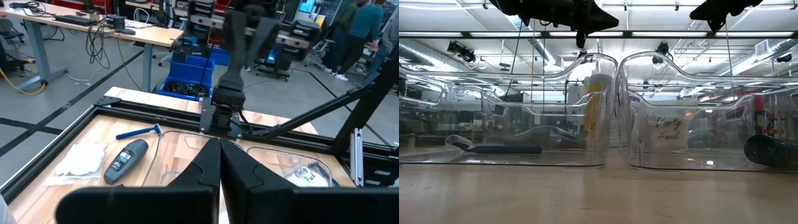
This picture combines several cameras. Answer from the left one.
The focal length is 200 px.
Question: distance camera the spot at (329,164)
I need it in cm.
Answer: About 57.4 cm from the camera.

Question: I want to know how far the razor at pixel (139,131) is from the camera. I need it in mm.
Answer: Maybe 536 mm.

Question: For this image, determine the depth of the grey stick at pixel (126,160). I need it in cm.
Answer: 42.0 cm.

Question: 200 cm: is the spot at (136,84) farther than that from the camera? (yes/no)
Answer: Yes

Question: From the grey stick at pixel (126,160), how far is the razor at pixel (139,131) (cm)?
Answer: ~12.7 cm

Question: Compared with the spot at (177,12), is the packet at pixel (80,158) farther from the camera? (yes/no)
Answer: No

